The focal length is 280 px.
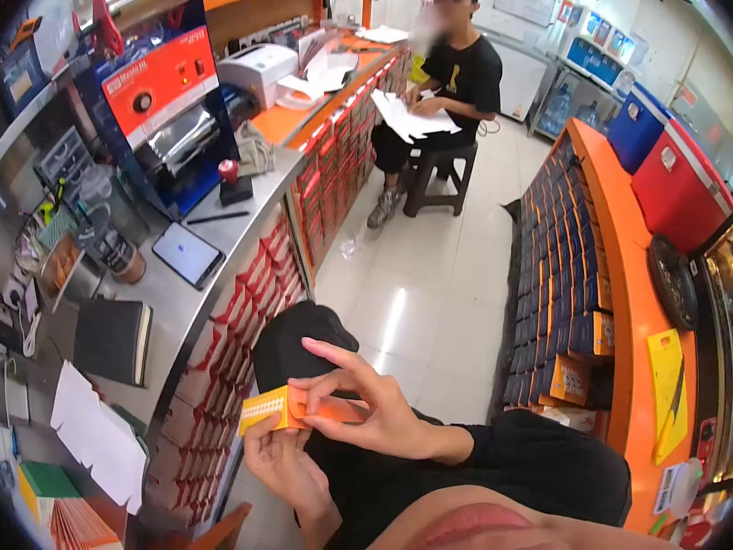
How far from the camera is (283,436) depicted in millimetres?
229

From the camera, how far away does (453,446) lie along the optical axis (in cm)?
26.7

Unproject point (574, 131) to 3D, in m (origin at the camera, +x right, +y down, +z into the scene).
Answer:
(0.940, -0.646, 0.882)

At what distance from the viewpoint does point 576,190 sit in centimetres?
88.9

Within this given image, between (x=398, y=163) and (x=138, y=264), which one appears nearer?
(x=138, y=264)

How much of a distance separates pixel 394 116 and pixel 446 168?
966mm

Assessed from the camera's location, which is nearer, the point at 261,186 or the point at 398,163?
the point at 261,186

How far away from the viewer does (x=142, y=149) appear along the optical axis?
12.73 inches

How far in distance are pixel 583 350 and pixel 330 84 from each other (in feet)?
3.554

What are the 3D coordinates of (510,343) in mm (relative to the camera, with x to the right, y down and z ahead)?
(632, 302, 1095)

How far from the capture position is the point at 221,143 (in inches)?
18.67

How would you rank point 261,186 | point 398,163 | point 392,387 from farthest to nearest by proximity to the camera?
point 398,163 > point 261,186 > point 392,387

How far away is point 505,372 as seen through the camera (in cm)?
103.4

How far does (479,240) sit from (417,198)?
0.449 meters

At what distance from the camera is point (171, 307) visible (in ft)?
1.254

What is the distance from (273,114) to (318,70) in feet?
0.833

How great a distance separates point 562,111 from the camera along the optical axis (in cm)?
191.6

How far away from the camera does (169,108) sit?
0.296 meters

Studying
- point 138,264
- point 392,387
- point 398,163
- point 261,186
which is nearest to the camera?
point 392,387

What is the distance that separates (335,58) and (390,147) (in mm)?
463

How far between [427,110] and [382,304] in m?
0.881

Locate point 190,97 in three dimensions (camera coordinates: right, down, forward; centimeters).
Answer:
(-28.9, -28.8, 32.0)

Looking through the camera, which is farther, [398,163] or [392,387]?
[398,163]
